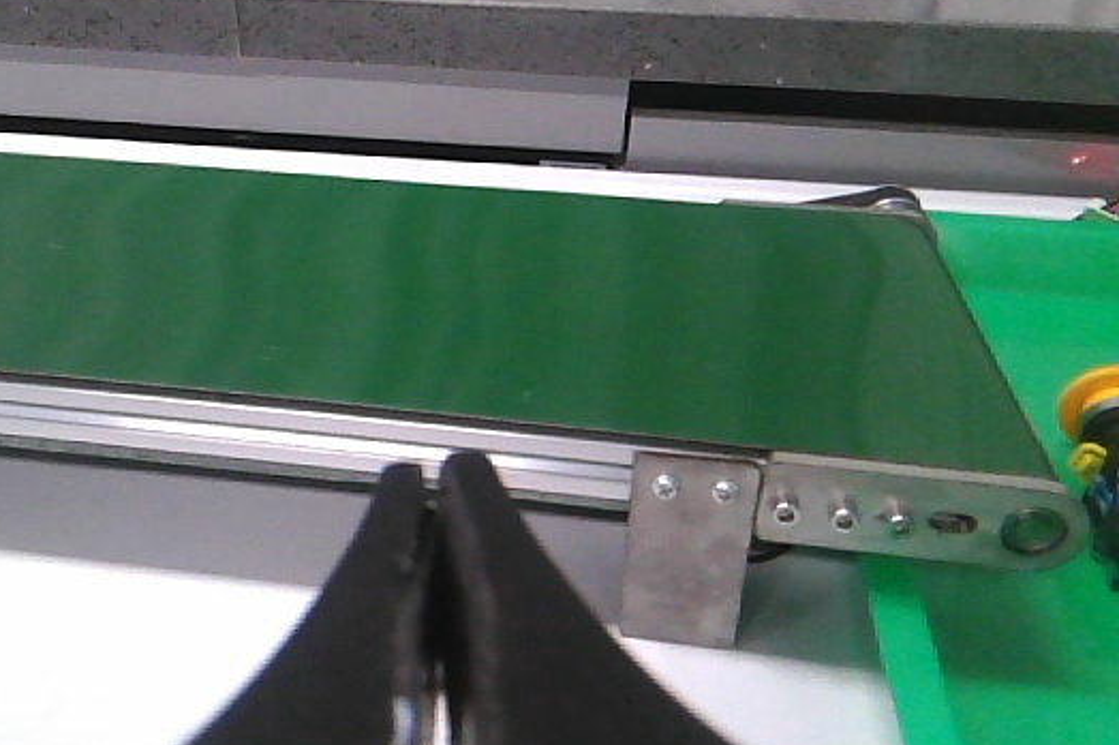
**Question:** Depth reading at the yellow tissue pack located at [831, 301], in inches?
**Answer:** I don't see any yellow tissue pack in this image.

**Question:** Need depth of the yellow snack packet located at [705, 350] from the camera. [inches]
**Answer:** I can't see the yellow snack packet here.

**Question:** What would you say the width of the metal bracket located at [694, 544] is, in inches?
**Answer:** 1.3 in.

